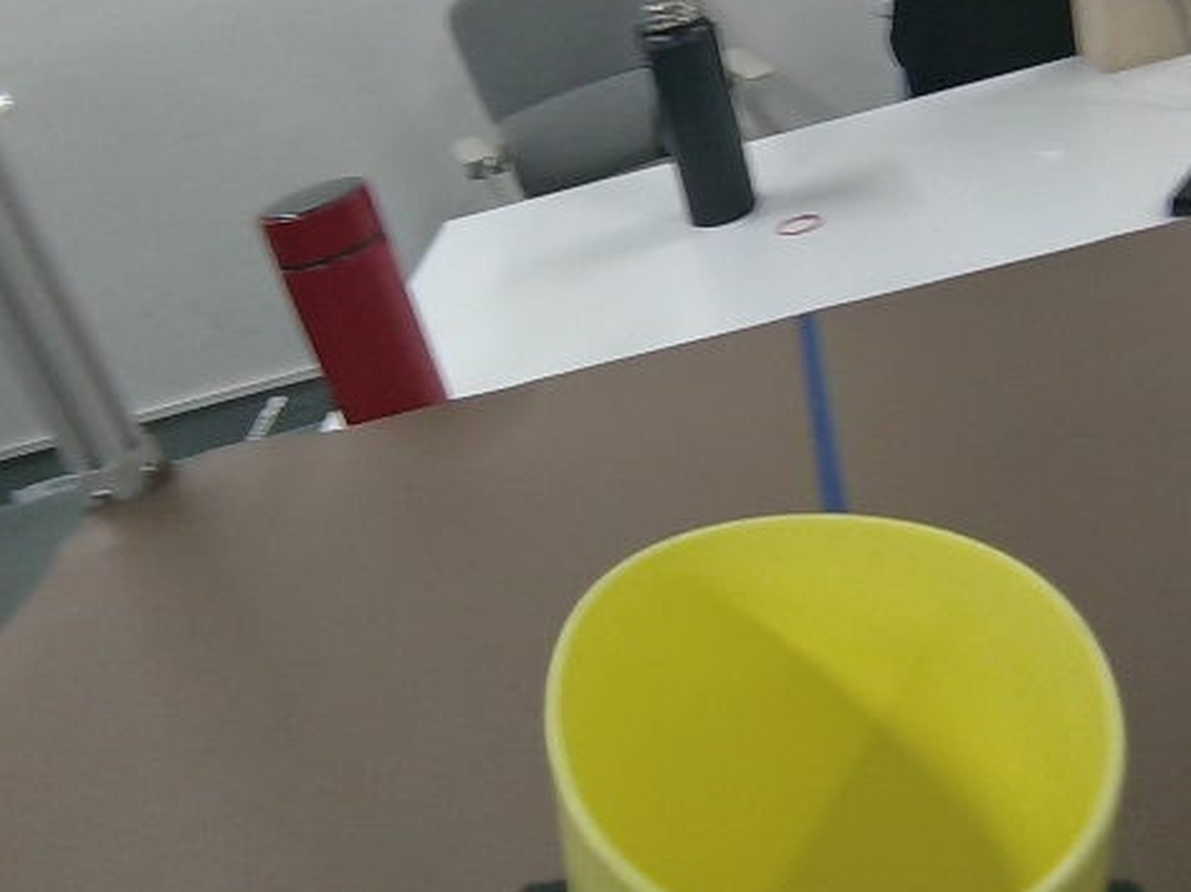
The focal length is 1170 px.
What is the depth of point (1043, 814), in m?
0.158
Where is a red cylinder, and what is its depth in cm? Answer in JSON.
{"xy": [327, 236], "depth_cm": 63.4}
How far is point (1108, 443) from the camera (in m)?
0.471
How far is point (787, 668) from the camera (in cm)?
18.2
